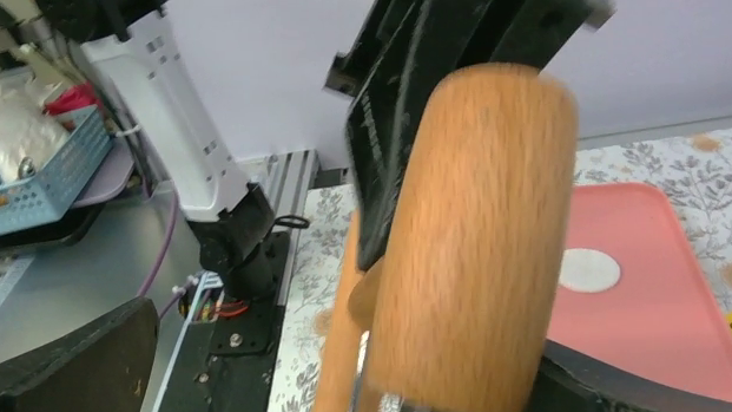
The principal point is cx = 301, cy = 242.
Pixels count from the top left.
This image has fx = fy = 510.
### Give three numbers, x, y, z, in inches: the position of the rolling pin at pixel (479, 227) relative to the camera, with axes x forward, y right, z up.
(3.3, 1.2, 0.1)

